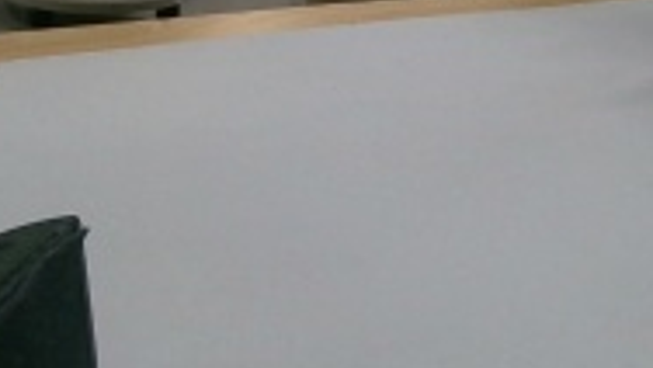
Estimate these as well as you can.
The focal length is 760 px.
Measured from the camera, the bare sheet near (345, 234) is 11.1 inches away.
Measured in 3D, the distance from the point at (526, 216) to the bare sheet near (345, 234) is 3.0 inches.
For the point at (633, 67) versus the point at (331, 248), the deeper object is the point at (633, 67).
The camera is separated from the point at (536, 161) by 13.5 inches.
